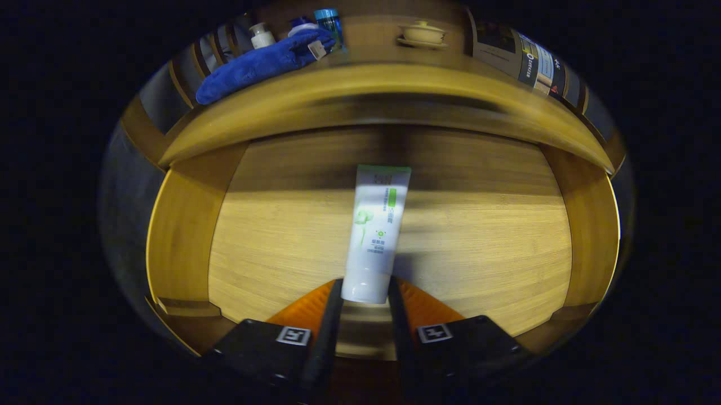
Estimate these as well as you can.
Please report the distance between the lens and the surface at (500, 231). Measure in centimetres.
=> 16.2
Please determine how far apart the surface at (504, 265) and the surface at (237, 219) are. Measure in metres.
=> 0.329
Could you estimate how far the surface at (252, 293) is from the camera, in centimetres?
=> 16.9
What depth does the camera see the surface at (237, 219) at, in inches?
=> 8.0
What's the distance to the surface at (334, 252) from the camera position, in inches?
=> 6.9
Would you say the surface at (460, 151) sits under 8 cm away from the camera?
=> No
